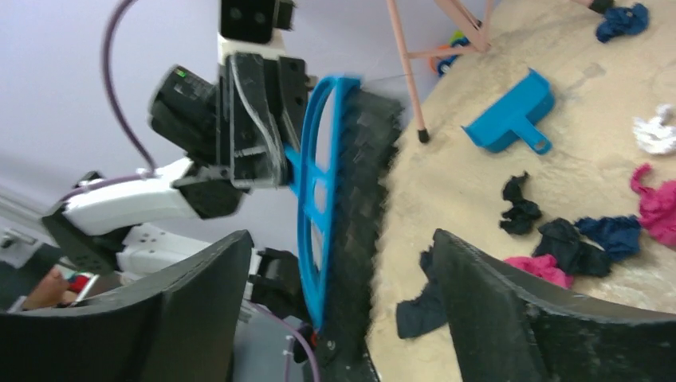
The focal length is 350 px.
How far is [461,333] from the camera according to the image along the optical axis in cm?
11.4

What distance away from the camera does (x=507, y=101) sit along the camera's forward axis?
1.687 feet

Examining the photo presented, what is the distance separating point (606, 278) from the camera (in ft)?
0.935

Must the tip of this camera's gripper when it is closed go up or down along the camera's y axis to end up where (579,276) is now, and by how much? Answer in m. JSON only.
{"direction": "down", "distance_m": 0.045}

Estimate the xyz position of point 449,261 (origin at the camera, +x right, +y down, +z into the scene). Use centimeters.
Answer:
(3.9, 2.4, 12.8)

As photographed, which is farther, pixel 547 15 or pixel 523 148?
pixel 547 15

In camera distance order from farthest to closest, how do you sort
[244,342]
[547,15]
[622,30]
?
[244,342]
[547,15]
[622,30]

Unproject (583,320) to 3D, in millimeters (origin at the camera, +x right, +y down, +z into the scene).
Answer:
(42, 22, 60)

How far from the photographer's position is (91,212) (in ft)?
1.441

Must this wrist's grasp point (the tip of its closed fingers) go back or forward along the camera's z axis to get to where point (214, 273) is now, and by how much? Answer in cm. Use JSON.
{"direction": "back", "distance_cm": 4.1}

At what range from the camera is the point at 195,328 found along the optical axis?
0.309 feet

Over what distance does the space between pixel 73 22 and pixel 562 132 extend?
0.805 metres

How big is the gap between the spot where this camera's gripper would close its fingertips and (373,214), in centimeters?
3.7

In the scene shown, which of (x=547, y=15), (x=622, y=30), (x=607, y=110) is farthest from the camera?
(x=547, y=15)

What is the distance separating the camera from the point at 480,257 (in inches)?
4.42

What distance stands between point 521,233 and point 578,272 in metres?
0.073

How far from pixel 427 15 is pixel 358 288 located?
775mm

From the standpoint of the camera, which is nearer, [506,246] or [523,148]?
[506,246]

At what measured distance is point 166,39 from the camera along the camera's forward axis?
653mm

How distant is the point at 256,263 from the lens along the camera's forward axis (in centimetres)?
52.2

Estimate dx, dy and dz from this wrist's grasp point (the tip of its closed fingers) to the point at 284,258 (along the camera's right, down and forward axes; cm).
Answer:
(-9.2, 7.2, 39.6)

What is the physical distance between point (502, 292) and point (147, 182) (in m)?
0.435

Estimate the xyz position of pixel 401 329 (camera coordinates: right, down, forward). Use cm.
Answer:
(7.1, 16.6, 42.9)

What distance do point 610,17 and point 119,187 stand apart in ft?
2.089

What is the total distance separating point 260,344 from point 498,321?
73.7 centimetres

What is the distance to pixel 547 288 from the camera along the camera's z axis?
89 millimetres

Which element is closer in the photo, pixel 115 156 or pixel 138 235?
pixel 138 235
